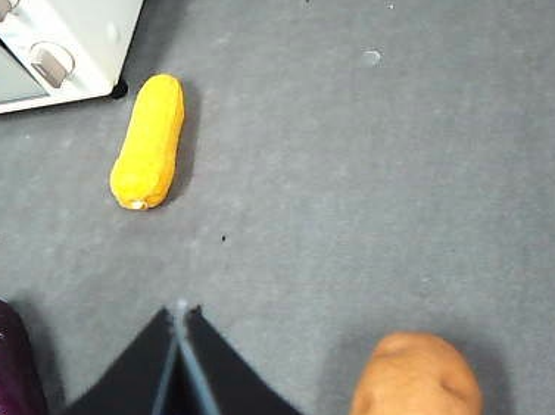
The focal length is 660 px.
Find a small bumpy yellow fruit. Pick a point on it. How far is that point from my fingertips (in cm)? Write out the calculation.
Where the fingertips would meet: at (183, 323), depth ≈ 13.4 cm
Small bumpy yellow fruit: at (145, 168), depth ≈ 49.3 cm
Ahead = object depth − fingertip depth = 49.3 − 13.4 = 35.9 cm
Right of the fingertips ≈ -2.9 cm
Down from the fingertips ≈ -4.6 cm
Straight-line distance = √(ahead² + right² + down²) = √(35.9² + (-2.9)² + (-4.6)²) = 36.3 cm
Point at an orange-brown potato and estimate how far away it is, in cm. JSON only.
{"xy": [415, 399], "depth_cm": 30.4}
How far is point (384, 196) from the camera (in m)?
0.435
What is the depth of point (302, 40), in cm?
54.6
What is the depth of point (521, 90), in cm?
43.4
